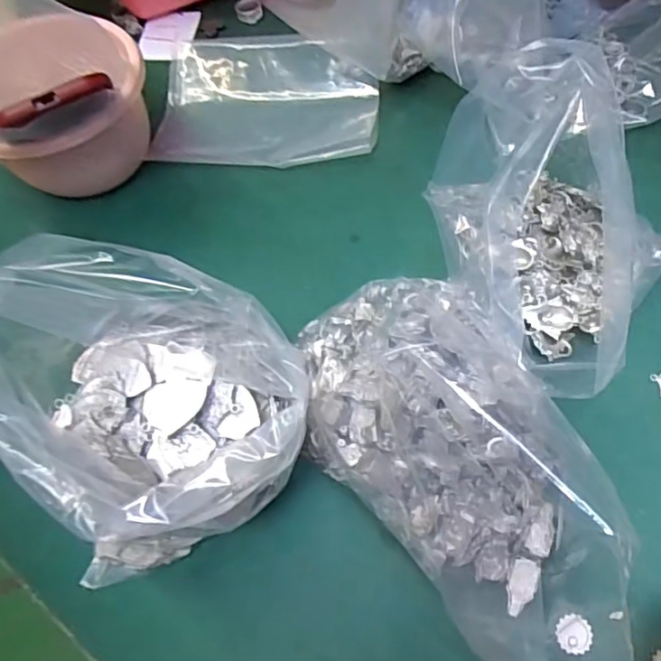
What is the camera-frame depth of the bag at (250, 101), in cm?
54.1
